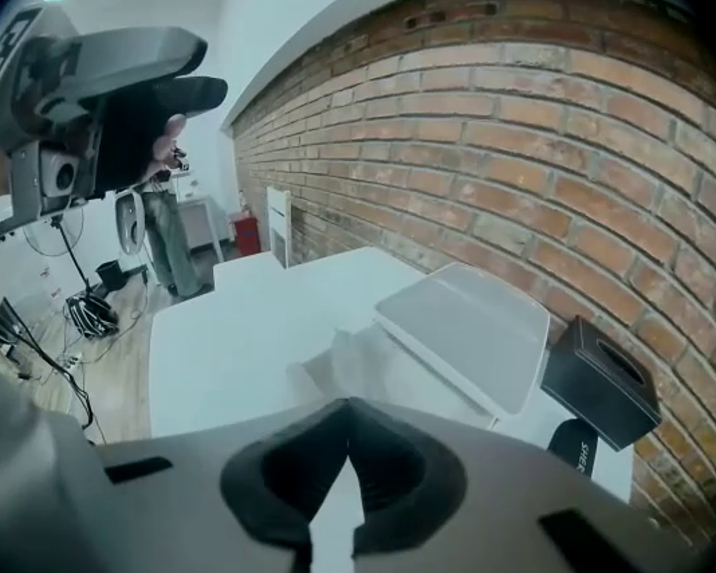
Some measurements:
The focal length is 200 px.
How far does the camera sit from point (472, 196), in cm? Number only.
Answer:
36.1
Depth of point (296, 173) from the viewer, in cm? Number only.
Answer:
86.4
Compute the depth of point (429, 267) in camera coordinates. Measure in cm. Number only.
Answer:
49.3
